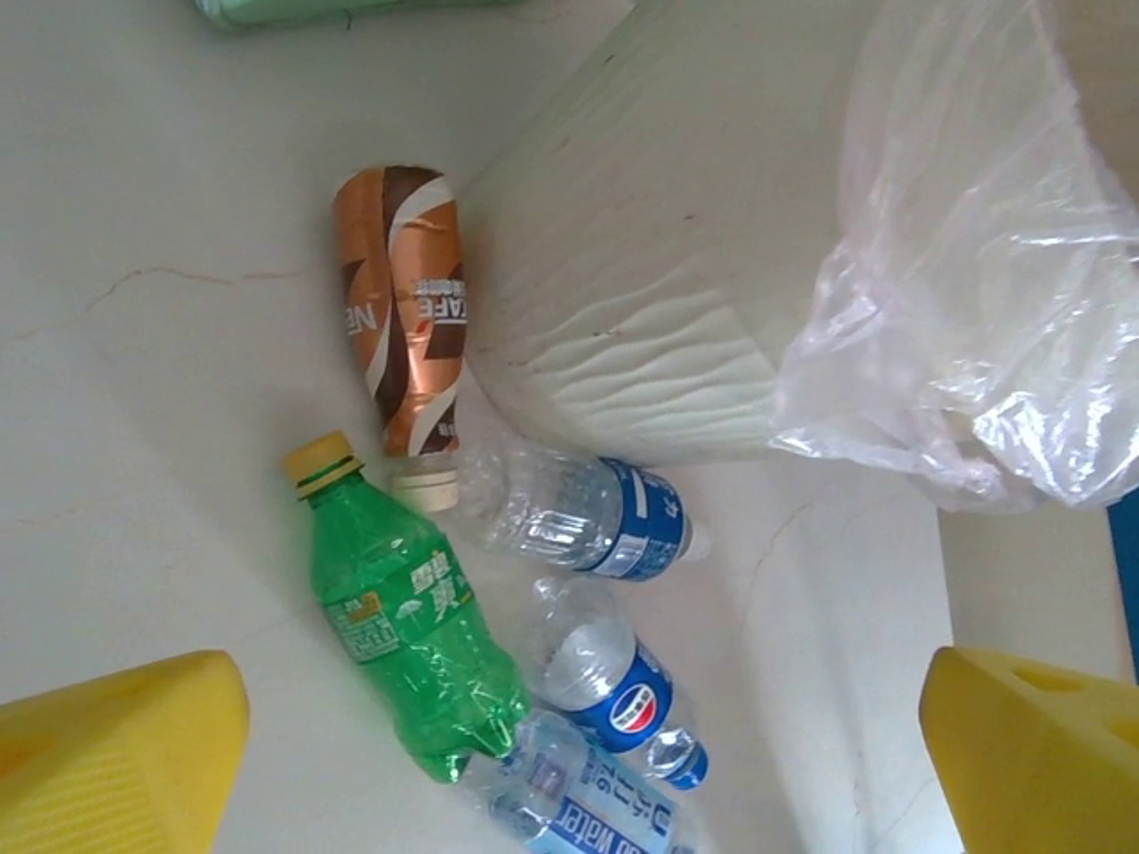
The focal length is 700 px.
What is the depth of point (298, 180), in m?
0.353
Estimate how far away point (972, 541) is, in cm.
72.8
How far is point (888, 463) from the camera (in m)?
0.237
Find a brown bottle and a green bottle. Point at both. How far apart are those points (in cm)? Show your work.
Brown bottle: pixel (410, 330), depth ≈ 32.3 cm
Green bottle: pixel (401, 623), depth ≈ 29.0 cm
Gap across the image ≈ 12.6 cm
Depth gap = 32.3 - 29.0 = 3.3 cm
Straight-line distance = √(gap across the image² + depth gap²) = √(12.6² + 3.3²) = 13.0 cm
